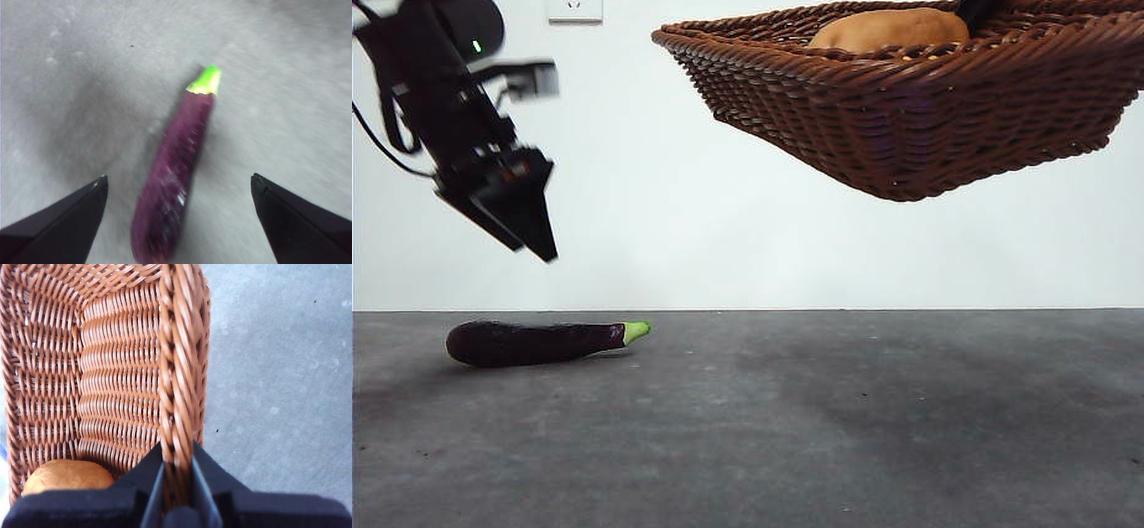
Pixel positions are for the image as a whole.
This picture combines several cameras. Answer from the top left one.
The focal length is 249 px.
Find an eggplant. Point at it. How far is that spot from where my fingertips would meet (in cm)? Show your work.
Where the fingertips would meet: pixel (179, 183), depth ≈ 13.3 cm
Eggplant: pixel (176, 171), depth ≈ 20.8 cm
Ahead = object depth - fingertip depth = 20.8 - 13.3 = 7.5 cm
Right of the fingertips ≈ -0.3 cm
Down from the fingertips ≈ 0.6 cm
Total distance = sqrt(ahead^2 + right^2 + down^2) = sqrt(7.5^2 + (-0.3)^2 + 0.6^2) = 7.5 cm
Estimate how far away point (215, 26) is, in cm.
26.6
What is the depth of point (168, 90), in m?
0.26
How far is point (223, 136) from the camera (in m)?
0.24
